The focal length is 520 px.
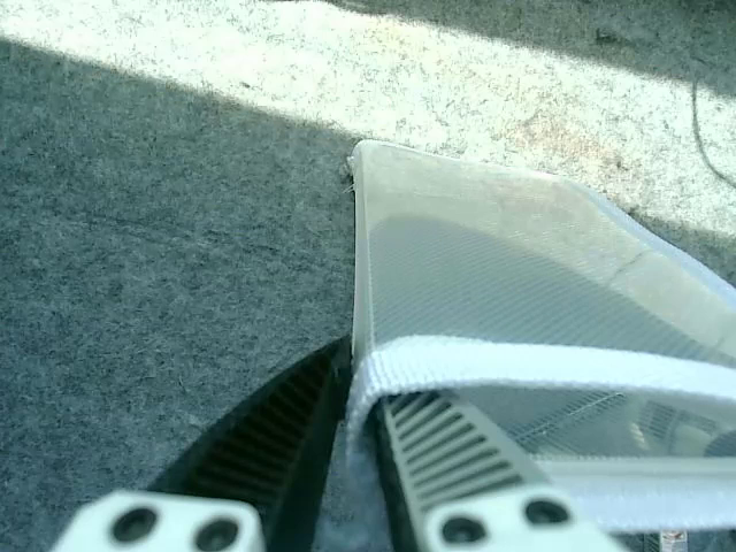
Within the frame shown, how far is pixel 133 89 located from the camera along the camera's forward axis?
0.294 meters

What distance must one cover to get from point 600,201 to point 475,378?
0.226 meters

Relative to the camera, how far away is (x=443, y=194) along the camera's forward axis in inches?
10.59

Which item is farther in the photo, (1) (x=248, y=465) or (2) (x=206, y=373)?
(2) (x=206, y=373)

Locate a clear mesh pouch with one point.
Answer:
(506, 289)

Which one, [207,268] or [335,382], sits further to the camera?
[207,268]

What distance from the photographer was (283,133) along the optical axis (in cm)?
29.5

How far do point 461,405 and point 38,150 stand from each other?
0.292 metres

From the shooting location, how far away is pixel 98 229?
0.290 metres

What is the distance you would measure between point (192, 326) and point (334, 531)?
0.448 feet

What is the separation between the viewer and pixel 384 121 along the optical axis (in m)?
0.297

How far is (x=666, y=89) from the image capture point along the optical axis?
302mm

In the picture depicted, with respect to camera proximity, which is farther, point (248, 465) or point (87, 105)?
point (87, 105)

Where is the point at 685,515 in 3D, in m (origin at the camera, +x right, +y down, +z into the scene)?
(0.069, 0.052, 0.112)

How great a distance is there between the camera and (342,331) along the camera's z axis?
29.4 centimetres

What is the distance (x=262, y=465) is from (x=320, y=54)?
26.1 centimetres

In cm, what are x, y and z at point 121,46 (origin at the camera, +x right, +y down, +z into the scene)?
(-13.9, -13.0, 29.5)

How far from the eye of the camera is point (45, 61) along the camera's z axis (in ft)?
0.962
